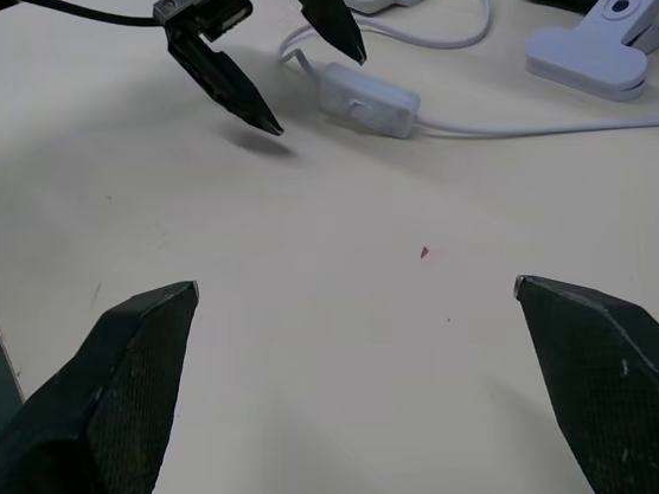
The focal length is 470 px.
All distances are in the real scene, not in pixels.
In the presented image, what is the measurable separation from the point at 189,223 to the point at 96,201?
0.219 ft

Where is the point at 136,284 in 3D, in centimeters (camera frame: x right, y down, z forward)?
(-9.4, 1.9, 22.3)

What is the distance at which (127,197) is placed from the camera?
266mm

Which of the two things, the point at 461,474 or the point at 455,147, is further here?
the point at 455,147

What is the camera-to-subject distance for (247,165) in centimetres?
27.2

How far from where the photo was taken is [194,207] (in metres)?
0.25

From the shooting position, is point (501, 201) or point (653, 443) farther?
point (501, 201)

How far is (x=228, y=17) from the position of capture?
0.836 ft

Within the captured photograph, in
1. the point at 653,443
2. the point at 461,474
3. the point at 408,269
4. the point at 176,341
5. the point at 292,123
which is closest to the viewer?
the point at 653,443

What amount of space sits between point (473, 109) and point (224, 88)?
5.72 inches

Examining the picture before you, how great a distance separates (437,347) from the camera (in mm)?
179

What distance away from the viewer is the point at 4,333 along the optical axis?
0.688 feet

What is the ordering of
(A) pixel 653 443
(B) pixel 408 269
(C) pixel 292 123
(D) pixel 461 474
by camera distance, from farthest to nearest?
(C) pixel 292 123, (B) pixel 408 269, (D) pixel 461 474, (A) pixel 653 443

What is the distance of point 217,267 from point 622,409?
183 millimetres

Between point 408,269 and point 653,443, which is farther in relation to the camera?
point 408,269

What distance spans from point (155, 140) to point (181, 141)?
0.02m

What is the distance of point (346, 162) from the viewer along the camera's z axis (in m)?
0.26

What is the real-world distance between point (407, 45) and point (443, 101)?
3.13 inches

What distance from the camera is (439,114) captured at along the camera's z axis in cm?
28.3

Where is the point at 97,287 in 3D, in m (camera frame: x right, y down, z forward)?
(-0.114, 0.020, 0.225)

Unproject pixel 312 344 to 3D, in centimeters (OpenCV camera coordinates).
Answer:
(-0.7, 3.9, 18.6)

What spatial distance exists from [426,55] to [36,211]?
0.899 ft

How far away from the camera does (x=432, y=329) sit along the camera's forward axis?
0.18 metres
